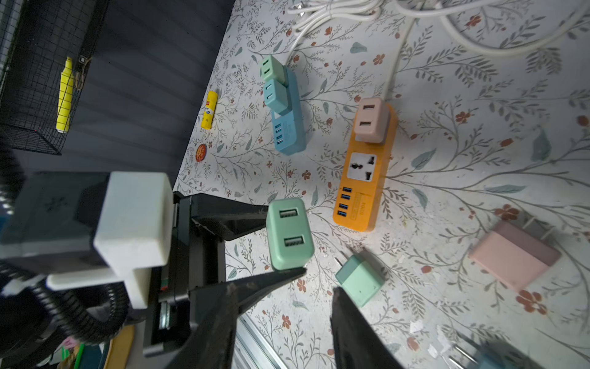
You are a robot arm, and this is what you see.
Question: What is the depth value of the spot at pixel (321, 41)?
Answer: 0.393 meters, roughly.

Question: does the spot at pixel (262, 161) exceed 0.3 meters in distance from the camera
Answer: yep

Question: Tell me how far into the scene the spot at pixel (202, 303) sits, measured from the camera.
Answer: Its depth is about 0.125 meters.

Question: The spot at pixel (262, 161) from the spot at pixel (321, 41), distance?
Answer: Around 0.244 meters.

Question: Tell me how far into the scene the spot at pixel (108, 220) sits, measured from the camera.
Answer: Somewhere near 0.073 meters.

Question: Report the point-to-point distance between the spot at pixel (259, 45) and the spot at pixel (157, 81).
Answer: Looks like 0.306 meters.

